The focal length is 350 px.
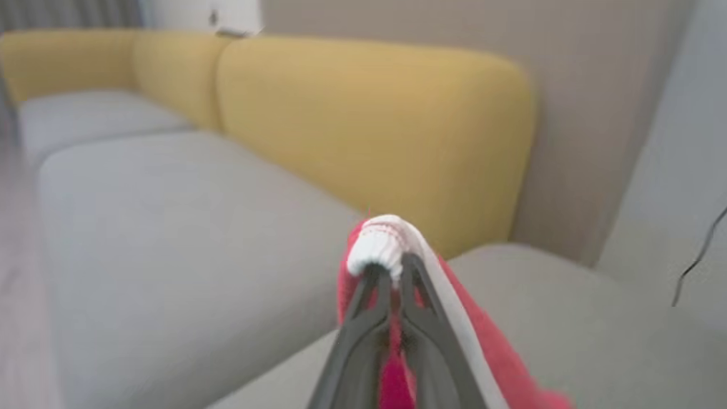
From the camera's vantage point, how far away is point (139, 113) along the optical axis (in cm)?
164.8

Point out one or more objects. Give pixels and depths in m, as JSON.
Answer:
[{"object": "garment", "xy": [382, 247], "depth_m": 0.098}]

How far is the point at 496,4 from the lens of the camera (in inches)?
32.76

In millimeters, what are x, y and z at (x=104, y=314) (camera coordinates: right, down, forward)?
(-353, 151, 483)

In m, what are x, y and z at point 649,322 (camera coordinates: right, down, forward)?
(0.403, 0.165, 0.438)

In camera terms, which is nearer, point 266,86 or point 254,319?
point 254,319

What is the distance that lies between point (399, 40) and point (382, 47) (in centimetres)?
24.5

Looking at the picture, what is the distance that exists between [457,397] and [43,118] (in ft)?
6.657

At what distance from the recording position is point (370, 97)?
0.785 m

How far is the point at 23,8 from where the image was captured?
247.7 centimetres

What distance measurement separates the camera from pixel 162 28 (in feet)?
8.708

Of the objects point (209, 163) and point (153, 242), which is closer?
point (153, 242)

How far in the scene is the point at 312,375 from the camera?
37.8 centimetres

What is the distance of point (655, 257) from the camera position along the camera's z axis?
87.2 centimetres

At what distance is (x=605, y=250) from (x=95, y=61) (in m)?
2.705

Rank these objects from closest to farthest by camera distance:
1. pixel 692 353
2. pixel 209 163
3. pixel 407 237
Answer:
pixel 407 237 < pixel 692 353 < pixel 209 163

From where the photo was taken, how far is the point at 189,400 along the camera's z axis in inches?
16.91

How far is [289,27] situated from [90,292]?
1.295 m
